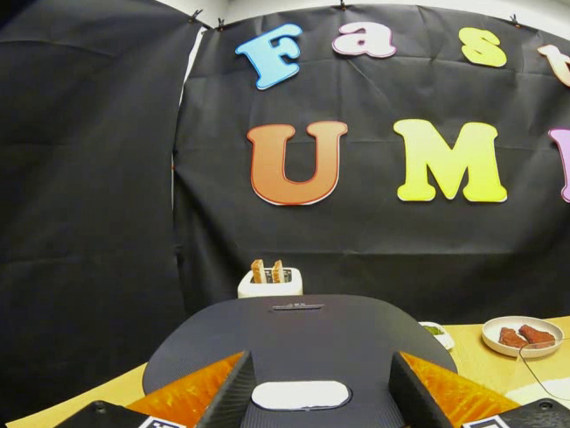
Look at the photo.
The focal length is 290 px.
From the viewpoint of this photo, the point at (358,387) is 122 mm away.
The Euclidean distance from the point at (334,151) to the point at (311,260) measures 376 mm.
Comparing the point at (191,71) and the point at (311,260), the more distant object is the point at (191,71).
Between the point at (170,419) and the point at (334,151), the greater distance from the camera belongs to the point at (334,151).
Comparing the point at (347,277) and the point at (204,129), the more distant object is the point at (204,129).
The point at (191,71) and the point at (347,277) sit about 1064 mm from each other.
